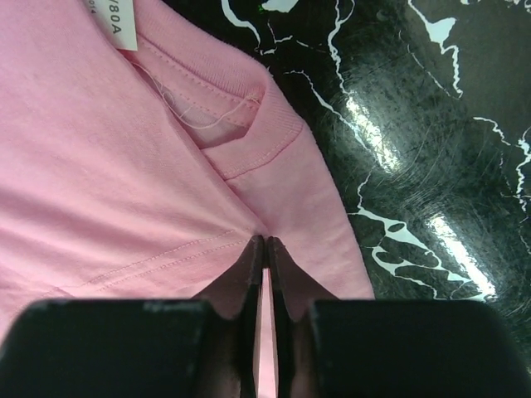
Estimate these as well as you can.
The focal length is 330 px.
Q: which way to nudge the arm for the white size label, left or right
Format: JSON
A: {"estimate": "left"}
Q: How should I move, left or right, to get my gripper in line with the pink cloth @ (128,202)? Format: JSON
A: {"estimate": "left"}
Q: Estimate how far from the lens the white size label is. [centimeters] Format: JSON
A: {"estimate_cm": 10.6}
Q: How far forward must the end effector still travel before its fingertips draw level with the pink cloth (centimeters)? Format: JSON
A: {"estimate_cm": 1.3}
